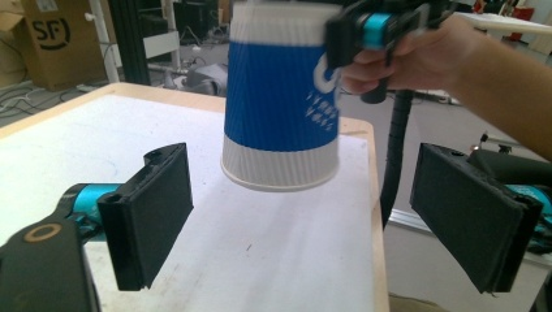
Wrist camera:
[request] What's the distance to the held cup located at (280, 98) from the camera position in cm?
[reply] 13.7 cm.
[request] Tell me which of pixel (428, 44) and pixel (512, 121) is more distant from the lens.
[reply] Pixel (512, 121).
[request] Could you estimate how far pixel (20, 78) is from the camera in cm?
[reply] 222.5 cm.
[request] Depth reading at pixel (491, 139) in cm?
[reply] 185.8 cm.
[request] So how far away from us is pixel (206, 284) in this picture in cm?
[reply] 23.0 cm.
[request] Pixel (77, 37) — depth in cm?
[reply] 213.7 cm.
[request] How far into the scene is pixel (537, 174), counting from the camera in cm?
[reply] 30.0 cm.
